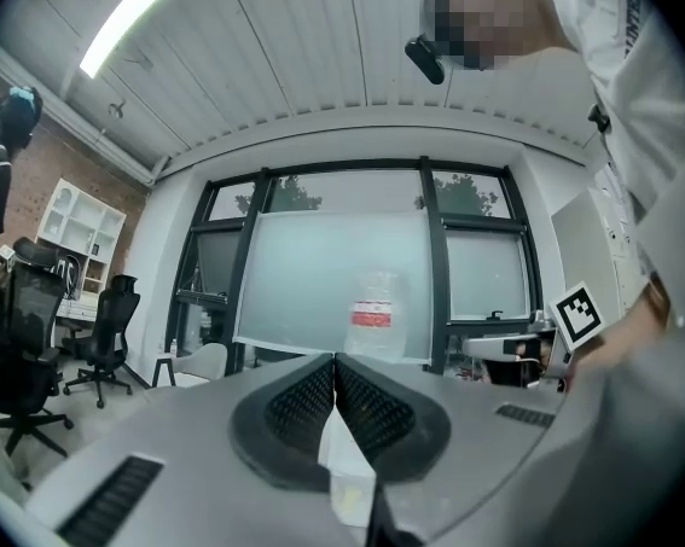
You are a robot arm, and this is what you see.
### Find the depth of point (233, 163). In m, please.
1.669

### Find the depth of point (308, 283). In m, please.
1.461

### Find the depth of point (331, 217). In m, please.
1.563

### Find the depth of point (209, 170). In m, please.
1.732

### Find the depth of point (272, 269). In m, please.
1.540

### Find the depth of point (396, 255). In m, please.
1.403

